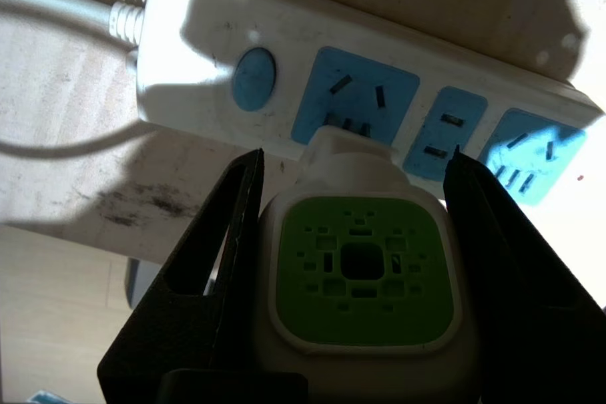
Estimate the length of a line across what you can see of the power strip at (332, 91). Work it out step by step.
Physical size ~ 16.4 cm
Edge pixels: (143, 25), (562, 171)
Apparent size = sqrt((562 - 143)**2 + (171 - 25)**2) = 444 px
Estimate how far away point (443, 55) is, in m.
0.151
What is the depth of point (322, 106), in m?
0.154
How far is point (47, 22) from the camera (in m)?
0.153
